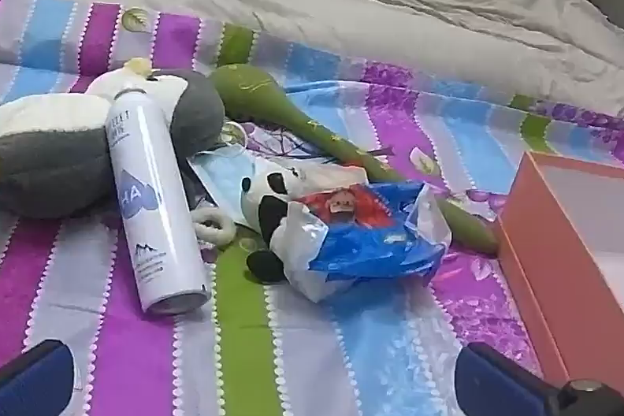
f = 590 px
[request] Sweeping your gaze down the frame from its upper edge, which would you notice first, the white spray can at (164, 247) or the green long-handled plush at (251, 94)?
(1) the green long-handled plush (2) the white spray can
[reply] (1) the green long-handled plush
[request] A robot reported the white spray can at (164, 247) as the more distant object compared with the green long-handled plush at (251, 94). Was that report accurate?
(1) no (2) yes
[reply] (1) no
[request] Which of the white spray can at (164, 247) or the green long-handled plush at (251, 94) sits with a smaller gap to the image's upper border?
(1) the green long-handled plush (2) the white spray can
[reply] (1) the green long-handled plush
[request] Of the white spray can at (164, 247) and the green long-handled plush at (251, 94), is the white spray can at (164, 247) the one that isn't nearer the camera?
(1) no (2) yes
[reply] (1) no
